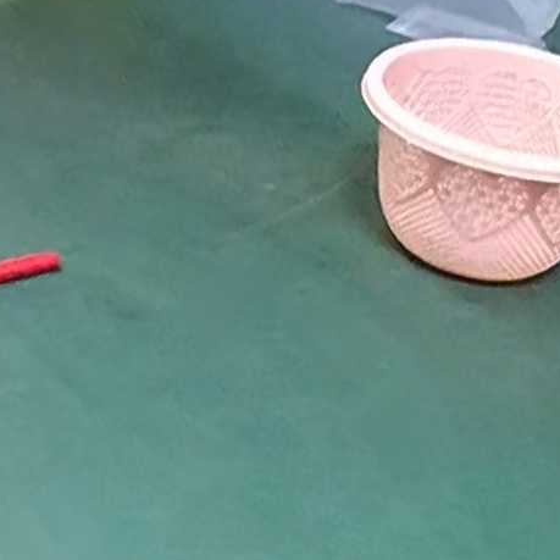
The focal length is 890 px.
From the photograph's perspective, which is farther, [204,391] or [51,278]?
[51,278]

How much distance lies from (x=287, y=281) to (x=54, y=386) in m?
0.140

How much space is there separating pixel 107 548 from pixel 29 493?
0.041 meters

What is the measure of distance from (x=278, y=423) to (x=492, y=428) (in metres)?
0.097

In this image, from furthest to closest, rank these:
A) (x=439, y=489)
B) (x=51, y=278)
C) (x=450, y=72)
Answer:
(x=450, y=72) > (x=51, y=278) > (x=439, y=489)

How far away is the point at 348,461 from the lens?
367 mm

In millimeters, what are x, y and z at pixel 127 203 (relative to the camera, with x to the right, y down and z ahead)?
(-87, -43, 518)

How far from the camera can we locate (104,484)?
344mm

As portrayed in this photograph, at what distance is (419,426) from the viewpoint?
0.385 m

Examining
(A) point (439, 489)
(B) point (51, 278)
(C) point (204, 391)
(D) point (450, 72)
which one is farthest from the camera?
(D) point (450, 72)

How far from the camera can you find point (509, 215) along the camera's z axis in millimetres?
443

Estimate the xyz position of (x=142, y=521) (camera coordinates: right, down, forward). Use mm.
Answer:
(-52, 92, 332)

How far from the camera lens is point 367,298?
461 mm

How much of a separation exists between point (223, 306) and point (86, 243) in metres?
0.087

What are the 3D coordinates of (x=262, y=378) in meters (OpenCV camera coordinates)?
(-0.008, 0.045, 0.405)

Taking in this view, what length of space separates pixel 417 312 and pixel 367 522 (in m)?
0.144

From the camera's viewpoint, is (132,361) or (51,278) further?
(51,278)

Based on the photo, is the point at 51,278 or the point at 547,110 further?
the point at 547,110

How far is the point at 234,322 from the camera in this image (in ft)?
1.449

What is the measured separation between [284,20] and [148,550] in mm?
569

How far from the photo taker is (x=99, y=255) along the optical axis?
0.476 meters

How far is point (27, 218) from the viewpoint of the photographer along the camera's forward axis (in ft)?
1.583

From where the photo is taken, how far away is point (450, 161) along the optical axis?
0.435 meters
